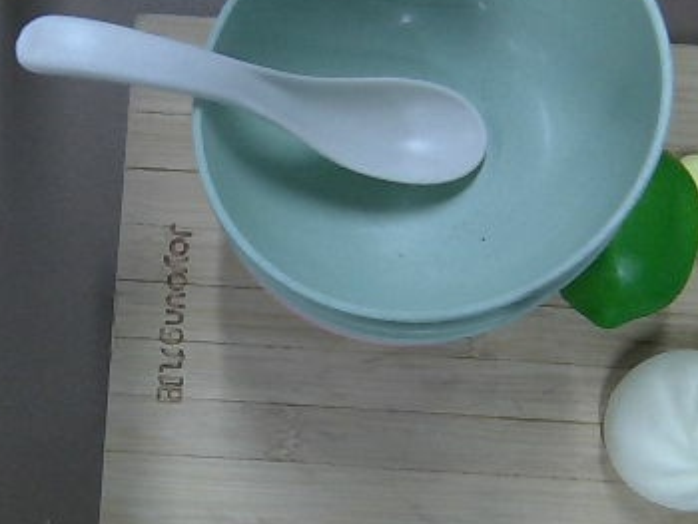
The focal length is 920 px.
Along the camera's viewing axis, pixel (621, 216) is twenty-five centimetres out.
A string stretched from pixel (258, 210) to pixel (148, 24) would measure twelve centimetres.
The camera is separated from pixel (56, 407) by thirty-six centimetres.
